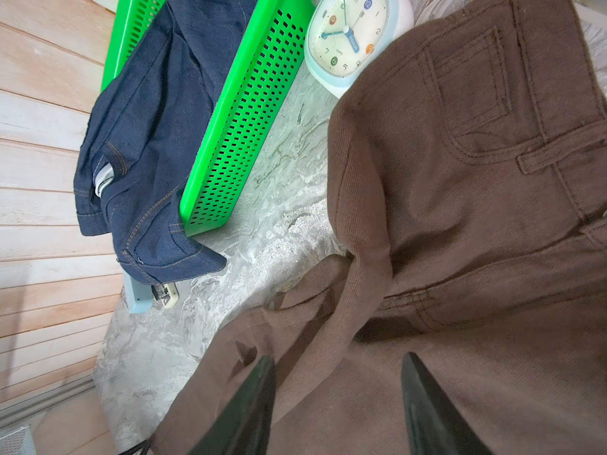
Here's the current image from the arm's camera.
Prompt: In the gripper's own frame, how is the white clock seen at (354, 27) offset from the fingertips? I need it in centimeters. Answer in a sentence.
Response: The gripper should go 2.1 centimetres to the right, 13.3 centimetres up and 22.3 centimetres forward.

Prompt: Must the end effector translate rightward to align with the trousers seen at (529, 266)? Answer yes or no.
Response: yes

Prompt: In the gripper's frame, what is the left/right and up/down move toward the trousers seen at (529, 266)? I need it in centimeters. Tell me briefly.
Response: You'd move 14.1 centimetres to the right and 2.1 centimetres down.

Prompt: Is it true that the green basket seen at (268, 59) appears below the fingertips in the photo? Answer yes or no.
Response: No.

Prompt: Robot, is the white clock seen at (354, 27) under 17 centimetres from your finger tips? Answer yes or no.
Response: no

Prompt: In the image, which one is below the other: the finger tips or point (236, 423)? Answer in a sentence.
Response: In the image, point (236, 423) is below the finger tips.

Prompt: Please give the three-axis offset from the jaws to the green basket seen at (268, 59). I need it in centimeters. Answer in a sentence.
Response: The move is 6.3 centimetres to the left, 11.0 centimetres up and 23.2 centimetres forward.

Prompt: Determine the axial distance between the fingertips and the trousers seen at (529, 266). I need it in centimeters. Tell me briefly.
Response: That'd be 8.7 centimetres.

